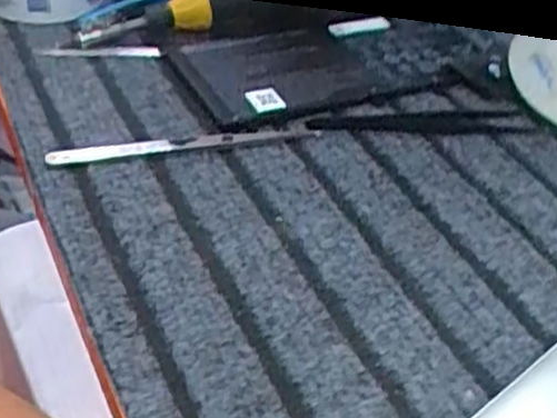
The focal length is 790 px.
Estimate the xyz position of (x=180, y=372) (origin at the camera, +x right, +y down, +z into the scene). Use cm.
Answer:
(-3.5, 5.9, 28.1)

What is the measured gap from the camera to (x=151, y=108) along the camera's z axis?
40.8cm

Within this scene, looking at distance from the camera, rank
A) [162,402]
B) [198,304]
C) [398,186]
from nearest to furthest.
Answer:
[162,402], [198,304], [398,186]

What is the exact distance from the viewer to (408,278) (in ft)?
1.08

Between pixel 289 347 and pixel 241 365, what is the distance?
0.067 feet

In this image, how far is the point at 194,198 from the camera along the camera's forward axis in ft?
1.15

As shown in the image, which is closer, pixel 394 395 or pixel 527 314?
pixel 394 395

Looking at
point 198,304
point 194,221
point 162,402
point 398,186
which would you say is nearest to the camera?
point 162,402

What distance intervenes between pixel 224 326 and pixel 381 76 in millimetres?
199

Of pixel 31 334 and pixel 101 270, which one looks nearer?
pixel 101 270

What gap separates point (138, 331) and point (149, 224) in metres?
0.06

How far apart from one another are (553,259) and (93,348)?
7.90 inches

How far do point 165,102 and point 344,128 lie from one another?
3.70 inches

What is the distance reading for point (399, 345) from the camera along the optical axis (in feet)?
0.99

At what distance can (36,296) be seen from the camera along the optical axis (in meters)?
0.42

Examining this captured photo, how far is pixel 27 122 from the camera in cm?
39.5

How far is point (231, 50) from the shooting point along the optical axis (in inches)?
17.38

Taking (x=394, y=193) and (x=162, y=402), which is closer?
(x=162, y=402)

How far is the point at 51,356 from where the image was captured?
402 millimetres

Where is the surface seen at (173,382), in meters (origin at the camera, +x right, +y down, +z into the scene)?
(-0.037, 0.062, 0.278)

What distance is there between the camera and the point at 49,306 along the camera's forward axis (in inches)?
16.40

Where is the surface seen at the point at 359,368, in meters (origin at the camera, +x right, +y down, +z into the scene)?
(0.030, 0.059, 0.291)

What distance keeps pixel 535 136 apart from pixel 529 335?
14.7 cm
